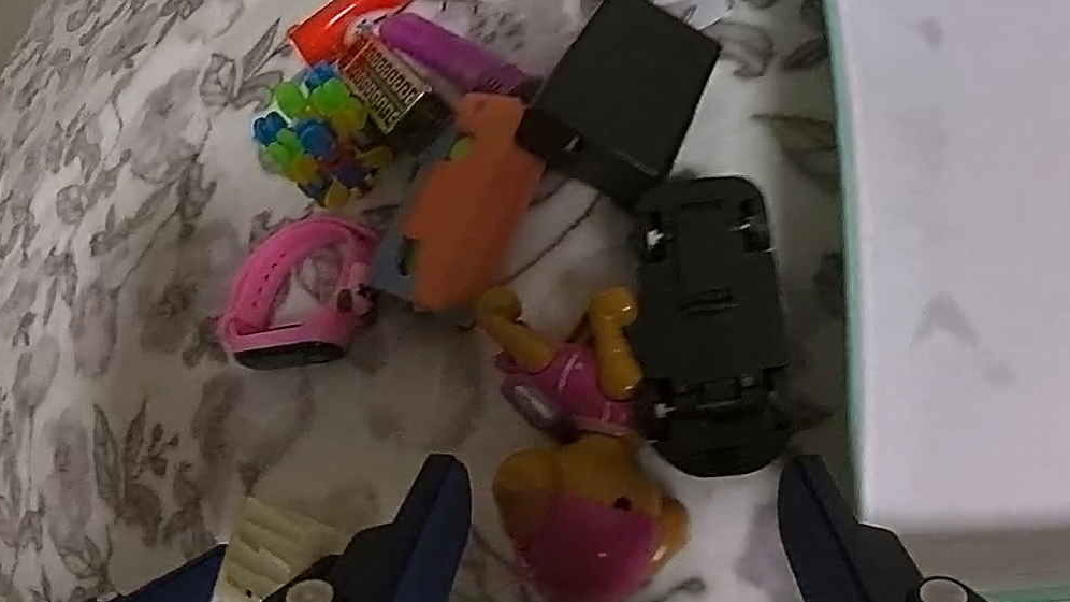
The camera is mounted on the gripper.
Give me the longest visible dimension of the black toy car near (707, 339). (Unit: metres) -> about 0.073 m
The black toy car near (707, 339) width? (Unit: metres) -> about 0.037 m
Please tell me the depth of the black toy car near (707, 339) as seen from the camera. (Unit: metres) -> about 0.151 m
